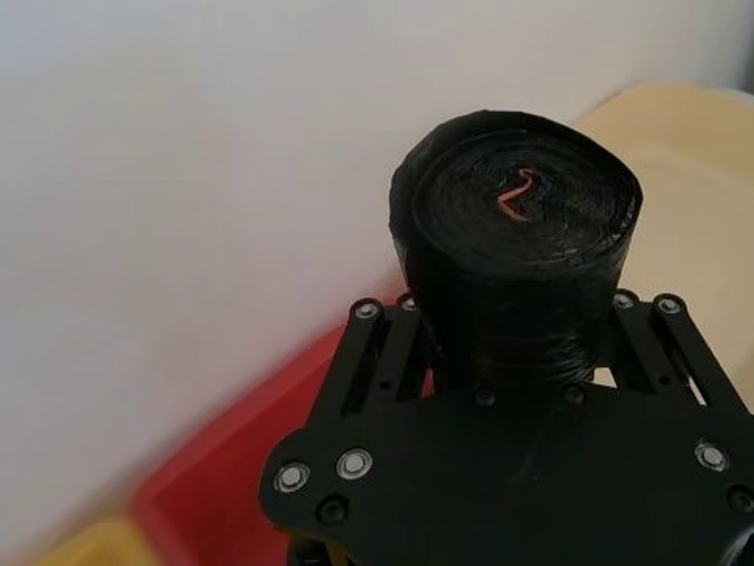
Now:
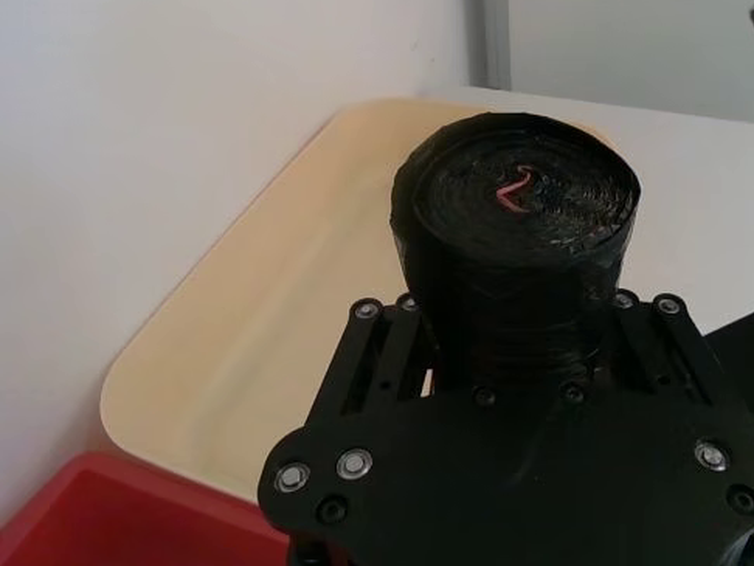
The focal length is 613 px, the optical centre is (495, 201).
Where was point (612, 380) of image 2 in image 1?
moved
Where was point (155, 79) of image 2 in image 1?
[518, 21]
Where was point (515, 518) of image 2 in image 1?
on the gripper
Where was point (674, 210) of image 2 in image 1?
out of view
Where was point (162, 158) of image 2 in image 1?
[499, 89]
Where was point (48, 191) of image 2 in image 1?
[428, 92]
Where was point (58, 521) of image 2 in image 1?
hidden
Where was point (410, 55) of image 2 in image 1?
[700, 50]
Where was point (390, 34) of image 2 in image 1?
[691, 27]
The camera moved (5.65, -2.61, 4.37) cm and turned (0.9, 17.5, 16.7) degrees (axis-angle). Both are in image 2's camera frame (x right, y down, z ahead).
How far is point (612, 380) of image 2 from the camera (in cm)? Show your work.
Match in image 1: it moved, so can't triangulate
Depth by eye: about 14.9 cm
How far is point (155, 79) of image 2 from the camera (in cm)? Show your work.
Match in image 1: (518, 21)
Lens distortion: small
Corrected for the turn = (518, 21) rotated by (-0.9, -17.5, -16.7) degrees = (275, 52)
Disparity in x = 275 - 155 = 120 px
Pixels from centre = 275 - 495 = -220 px
Depth = (focal length * move right - pixels from centre * move ahead) / disparity = (613 * 5.65 - (-220) * 4.37) / 120 = (3463.45 - (-961.4)) / 120 = 4424.85 / 120 = 36.9 cm
